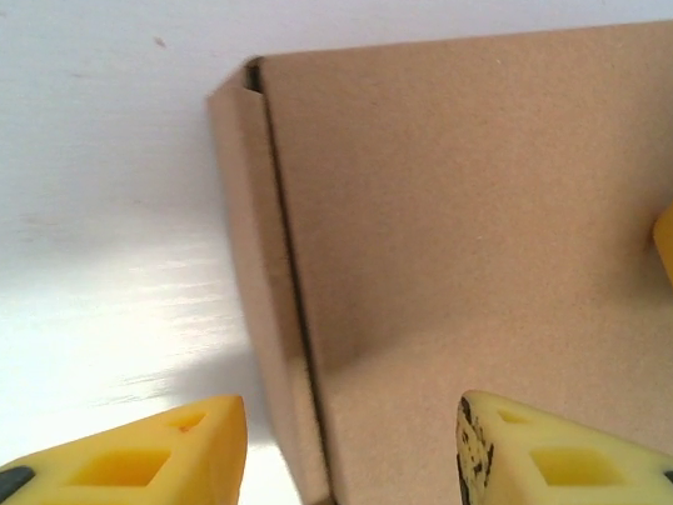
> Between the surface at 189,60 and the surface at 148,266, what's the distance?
5 cm
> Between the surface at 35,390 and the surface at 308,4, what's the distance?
13 cm
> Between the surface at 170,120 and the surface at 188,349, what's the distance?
6 cm
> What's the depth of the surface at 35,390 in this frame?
13 cm
